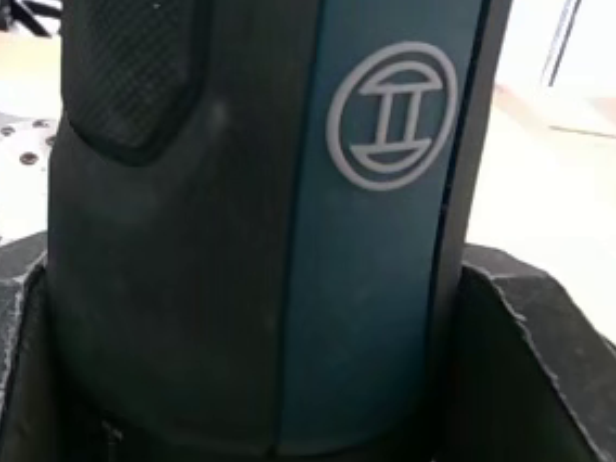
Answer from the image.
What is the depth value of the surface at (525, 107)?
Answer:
68.5 cm
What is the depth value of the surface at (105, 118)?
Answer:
6.3 cm
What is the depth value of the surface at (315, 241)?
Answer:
6.4 cm
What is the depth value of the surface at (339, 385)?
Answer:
7.1 cm
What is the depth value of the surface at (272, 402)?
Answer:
6.9 cm
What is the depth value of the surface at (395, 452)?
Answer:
7.9 cm
